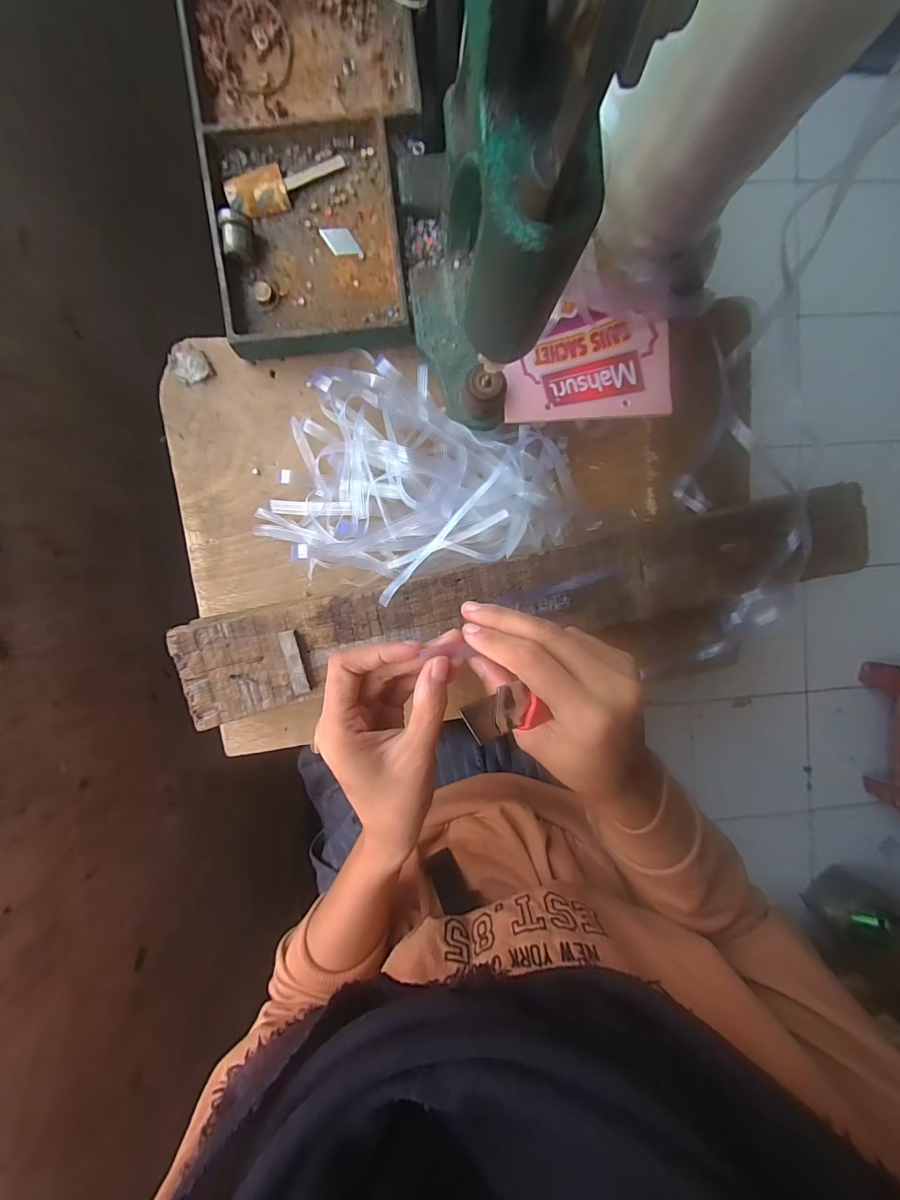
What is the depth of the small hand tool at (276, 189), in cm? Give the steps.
Opposite edges: (226, 199), (346, 167)
True size across the line of sight ≈ 8.7 cm
Size in the image = √((346 - 226)² + (199 - 167)²) = 124 px
Focal length ≈ 430 px
Depth = focal length × true size / size in the image = 430 × 8.7 / 124 = 30.2 cm
